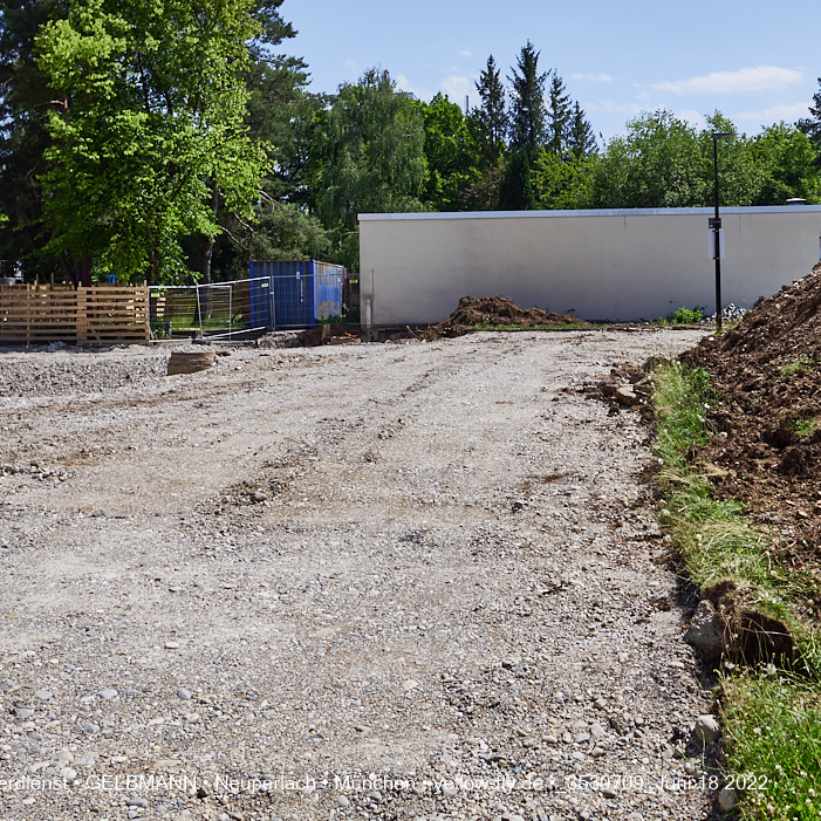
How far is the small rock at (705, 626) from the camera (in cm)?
336.1
